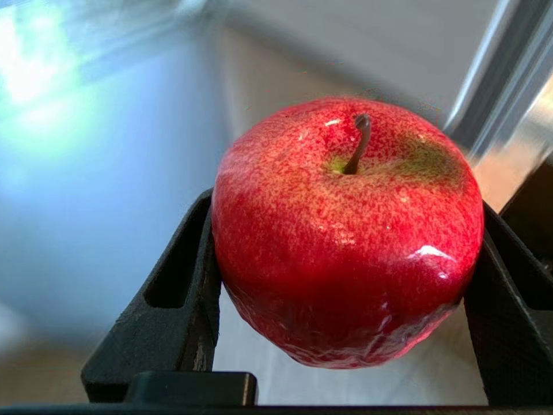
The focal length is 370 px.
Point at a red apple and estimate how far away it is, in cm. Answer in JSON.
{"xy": [346, 248], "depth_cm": 7.1}
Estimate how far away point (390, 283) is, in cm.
7.3
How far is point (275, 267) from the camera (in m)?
0.074
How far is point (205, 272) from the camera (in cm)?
8.4
